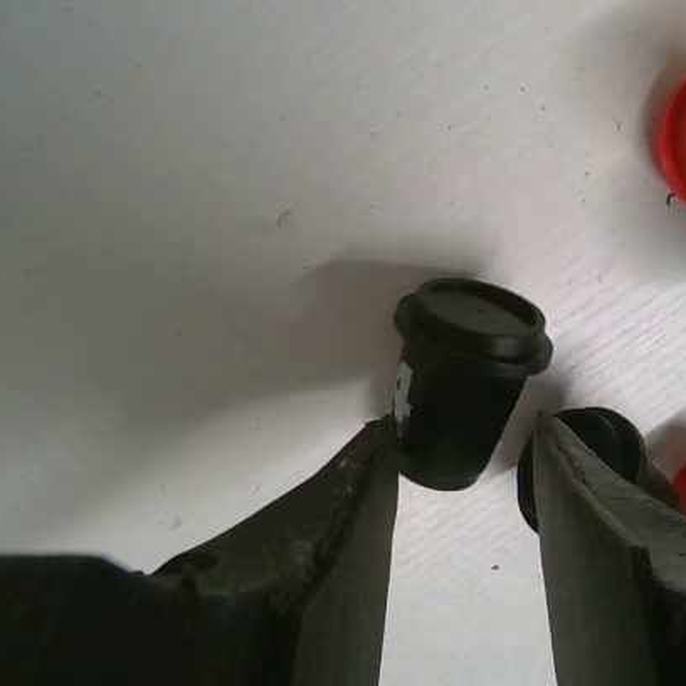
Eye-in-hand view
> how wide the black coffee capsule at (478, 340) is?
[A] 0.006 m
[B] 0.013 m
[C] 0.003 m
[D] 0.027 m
[D] 0.027 m
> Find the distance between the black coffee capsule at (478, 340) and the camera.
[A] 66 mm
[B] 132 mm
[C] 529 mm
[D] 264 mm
[B] 132 mm
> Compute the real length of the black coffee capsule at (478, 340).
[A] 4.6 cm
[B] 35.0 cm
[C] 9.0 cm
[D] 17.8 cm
[A] 4.6 cm
